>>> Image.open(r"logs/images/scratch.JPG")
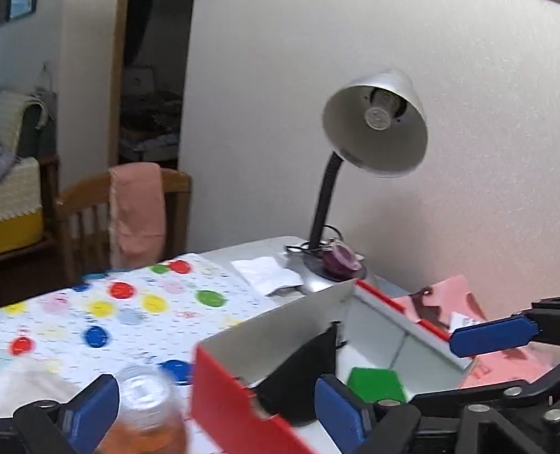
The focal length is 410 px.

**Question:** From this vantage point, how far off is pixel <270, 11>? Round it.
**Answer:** 89 cm

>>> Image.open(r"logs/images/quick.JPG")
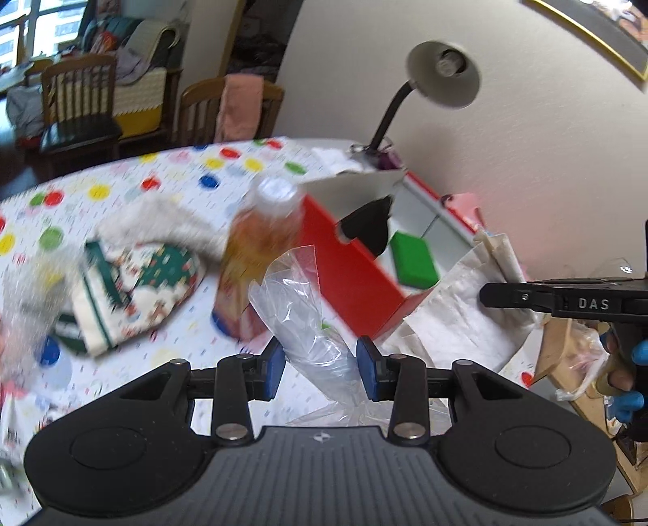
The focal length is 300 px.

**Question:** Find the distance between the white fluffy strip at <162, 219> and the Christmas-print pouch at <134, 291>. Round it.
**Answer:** 16 cm

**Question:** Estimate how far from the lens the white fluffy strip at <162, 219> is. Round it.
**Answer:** 39 cm

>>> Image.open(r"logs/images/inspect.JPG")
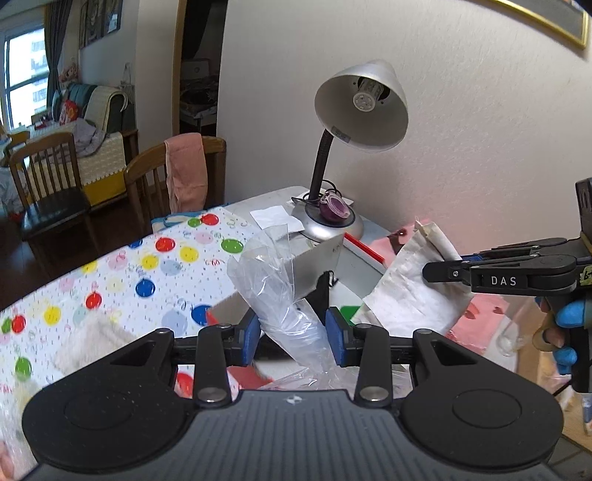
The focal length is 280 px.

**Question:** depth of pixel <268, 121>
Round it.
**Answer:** 84 cm

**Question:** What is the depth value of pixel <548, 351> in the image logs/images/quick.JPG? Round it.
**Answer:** 45 cm

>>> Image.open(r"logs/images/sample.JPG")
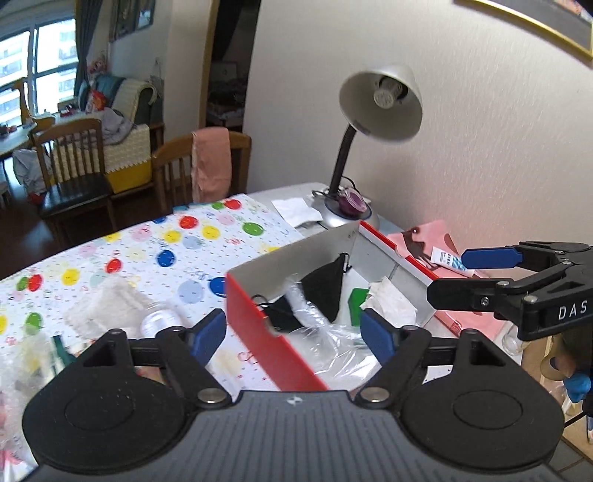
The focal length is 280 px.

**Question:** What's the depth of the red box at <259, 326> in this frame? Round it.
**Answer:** 30 cm

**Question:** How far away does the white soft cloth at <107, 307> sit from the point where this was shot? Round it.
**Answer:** 35 cm

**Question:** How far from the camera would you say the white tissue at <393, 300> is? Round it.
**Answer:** 43 cm

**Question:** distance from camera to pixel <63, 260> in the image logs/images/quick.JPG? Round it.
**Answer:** 29 cm

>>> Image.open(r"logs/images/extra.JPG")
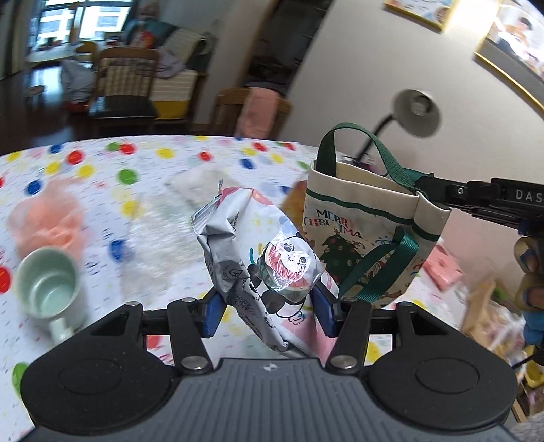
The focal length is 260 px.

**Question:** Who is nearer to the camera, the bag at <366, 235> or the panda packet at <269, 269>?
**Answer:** the panda packet

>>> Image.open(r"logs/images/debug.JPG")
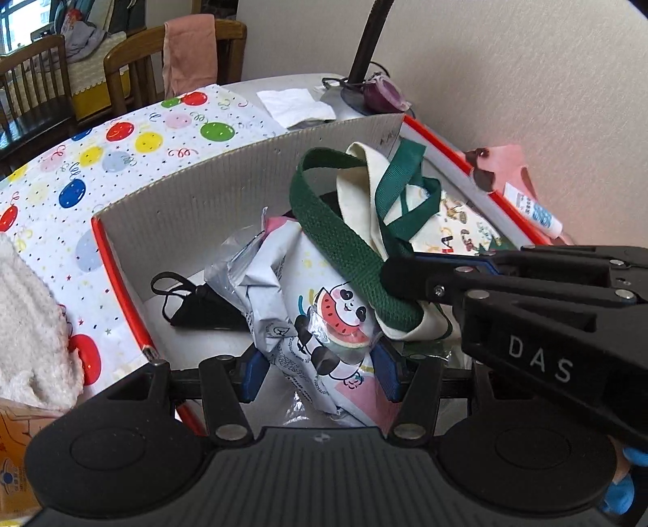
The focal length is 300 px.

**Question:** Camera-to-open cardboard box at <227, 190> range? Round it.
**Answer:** 19 cm

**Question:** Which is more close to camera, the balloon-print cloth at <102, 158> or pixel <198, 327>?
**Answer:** pixel <198, 327>

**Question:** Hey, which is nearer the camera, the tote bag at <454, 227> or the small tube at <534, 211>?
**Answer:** the tote bag

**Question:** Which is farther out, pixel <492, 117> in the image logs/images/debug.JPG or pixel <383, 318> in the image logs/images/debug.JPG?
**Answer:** pixel <492, 117> in the image logs/images/debug.JPG

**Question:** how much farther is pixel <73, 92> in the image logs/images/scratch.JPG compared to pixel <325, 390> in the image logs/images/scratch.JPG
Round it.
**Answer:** 160 cm

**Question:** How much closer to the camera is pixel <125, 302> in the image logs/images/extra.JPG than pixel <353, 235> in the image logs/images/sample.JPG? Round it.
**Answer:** 23 cm

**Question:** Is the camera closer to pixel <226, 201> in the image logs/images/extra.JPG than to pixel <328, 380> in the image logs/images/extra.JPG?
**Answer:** no

